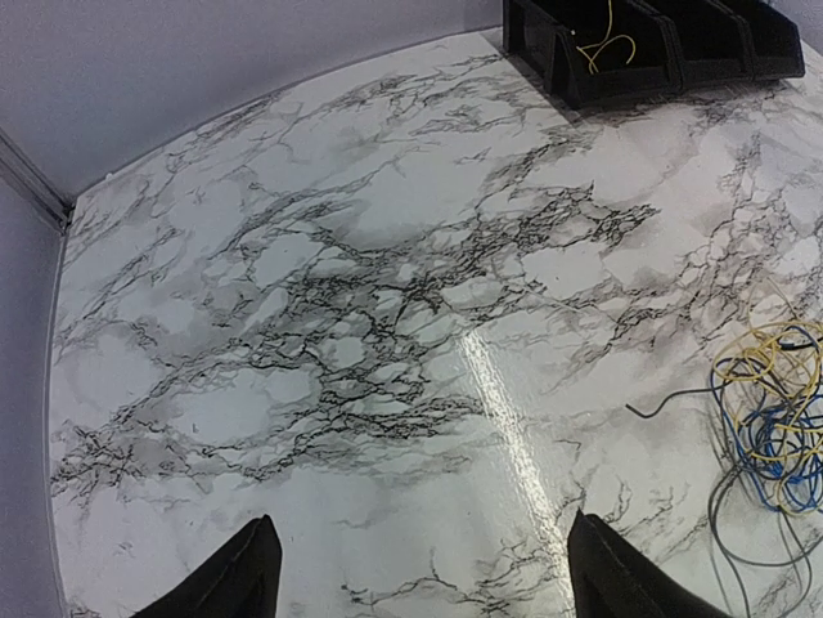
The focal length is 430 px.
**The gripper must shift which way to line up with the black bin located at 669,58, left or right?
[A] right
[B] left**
[A]

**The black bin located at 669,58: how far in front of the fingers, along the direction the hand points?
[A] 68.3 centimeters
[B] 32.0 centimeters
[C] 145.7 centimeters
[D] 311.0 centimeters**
[B]

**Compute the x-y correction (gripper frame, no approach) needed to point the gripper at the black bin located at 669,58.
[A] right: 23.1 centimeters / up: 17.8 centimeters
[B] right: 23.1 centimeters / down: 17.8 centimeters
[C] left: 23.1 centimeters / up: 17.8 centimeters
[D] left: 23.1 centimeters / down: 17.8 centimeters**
[A]

